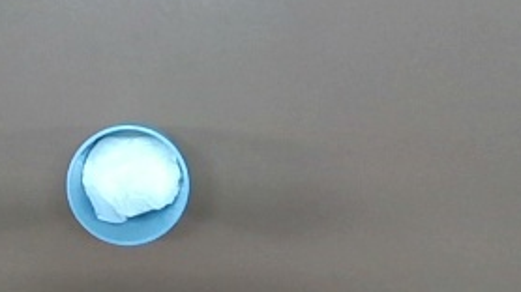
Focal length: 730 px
**Question:** Find the true width of the white-filled blue cup at [139, 231]. Round it. Spell it out.
**Answer:** Nine centimetres

